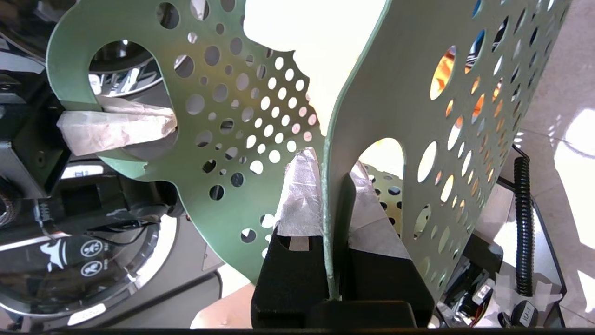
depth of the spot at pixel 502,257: 19.6 inches
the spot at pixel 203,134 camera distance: 9.9 inches
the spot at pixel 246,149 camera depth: 11.1 inches
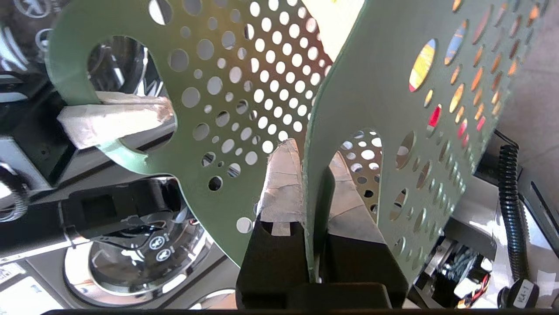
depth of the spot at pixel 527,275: 16.6 inches
